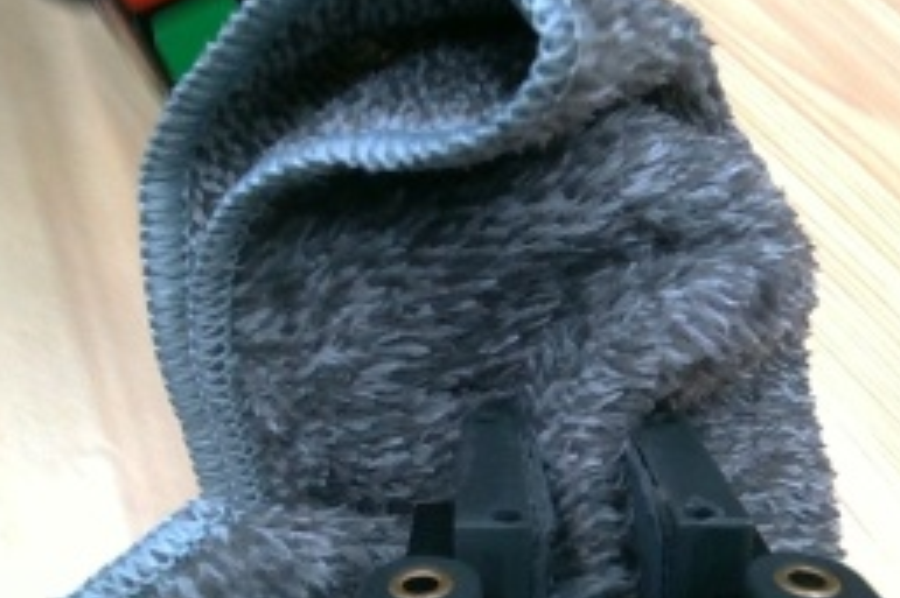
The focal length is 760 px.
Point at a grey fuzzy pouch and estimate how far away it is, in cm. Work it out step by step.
Position in the image: (467, 222)
Edges: (152, 320), (825, 456)
Size in the image = √((825 − 152)² + (456 − 320)²) = 687 px
True size ≈ 9.6 cm
Depth = focal length × true size ÷ size in the image = 760 × 9.6 ÷ 687 = 10.6 cm
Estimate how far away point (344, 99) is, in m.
0.095
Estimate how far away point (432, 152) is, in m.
0.087
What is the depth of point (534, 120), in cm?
8.6
